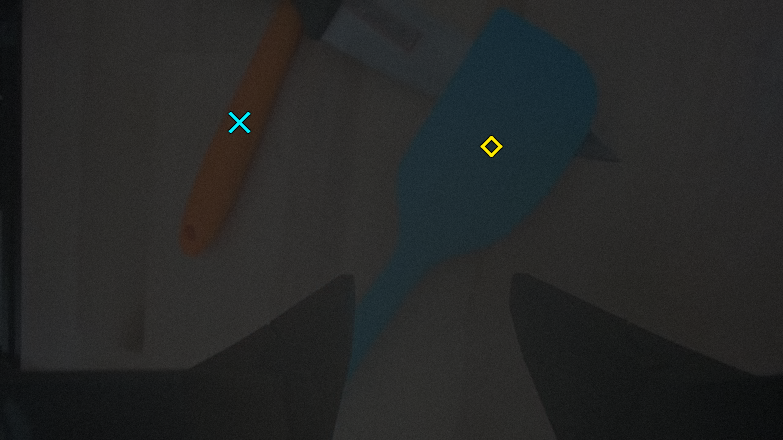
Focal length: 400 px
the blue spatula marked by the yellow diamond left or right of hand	right
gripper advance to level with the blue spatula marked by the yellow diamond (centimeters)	1.1
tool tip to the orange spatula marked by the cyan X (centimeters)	8.6
